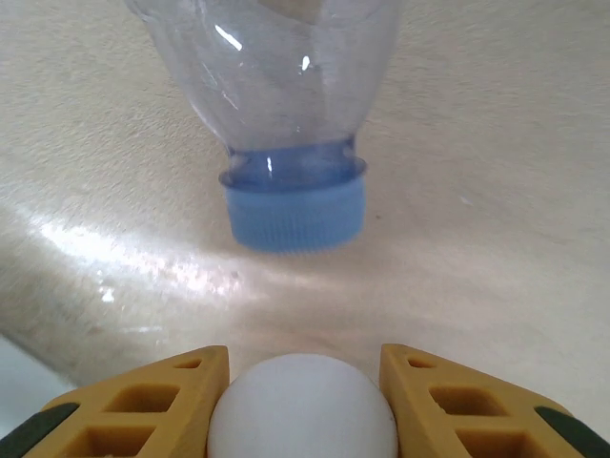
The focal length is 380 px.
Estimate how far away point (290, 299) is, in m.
0.129
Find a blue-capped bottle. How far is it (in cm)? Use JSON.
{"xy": [280, 75], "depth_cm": 10.2}
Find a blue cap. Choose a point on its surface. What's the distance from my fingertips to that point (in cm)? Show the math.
Where the fingertips would meet: pixel (305, 362), depth ≈ 9.4 cm
Blue cap: pixel (310, 219), depth ≈ 7.7 cm
Forward = object depth - fingertip depth = 7.7 - 9.4 = -1.7 cm
Right of the fingertips ≈ 0.1 cm
Down from the fingertips ≈ -3.5 cm
Distance = √(forward² + right² + down²) = √((-1.7)² + 0.1² + (-3.5)²) = 3.9 cm
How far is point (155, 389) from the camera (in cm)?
7.2
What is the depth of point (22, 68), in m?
0.098
